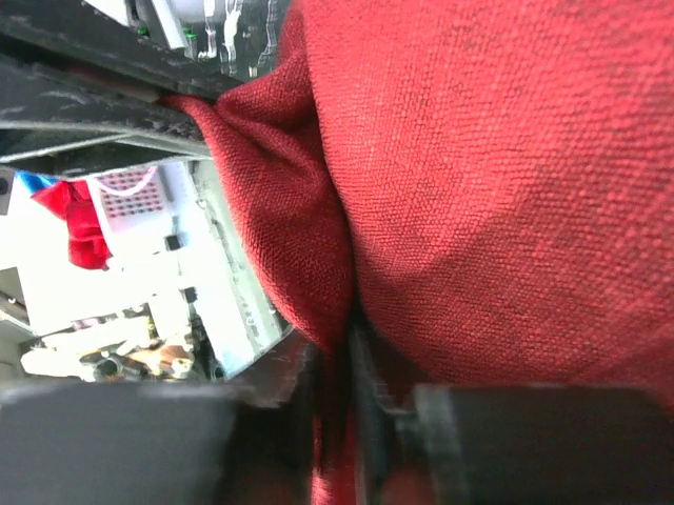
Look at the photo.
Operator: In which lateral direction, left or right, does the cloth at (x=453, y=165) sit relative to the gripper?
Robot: right
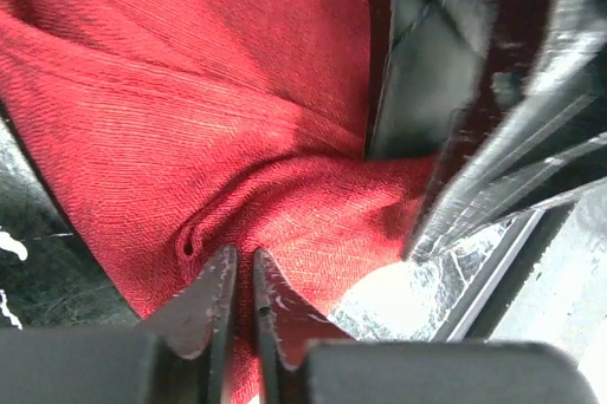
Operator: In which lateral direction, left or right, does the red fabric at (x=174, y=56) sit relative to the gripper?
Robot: left
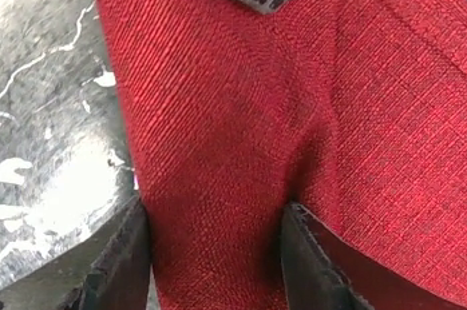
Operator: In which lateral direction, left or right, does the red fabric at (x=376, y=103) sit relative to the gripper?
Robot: right
